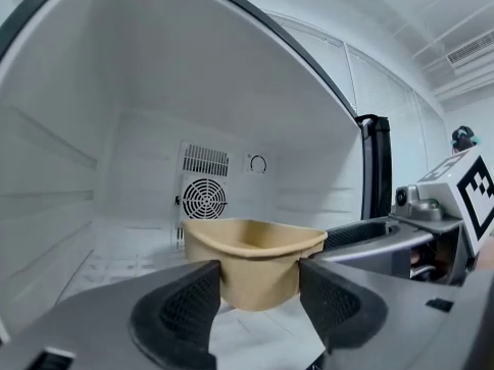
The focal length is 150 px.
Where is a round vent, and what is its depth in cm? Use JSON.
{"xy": [203, 200], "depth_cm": 26.5}
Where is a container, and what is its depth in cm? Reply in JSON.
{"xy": [257, 254], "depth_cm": 8.2}
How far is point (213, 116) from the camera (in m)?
0.225
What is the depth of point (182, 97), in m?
0.169
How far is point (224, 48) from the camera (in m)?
0.107
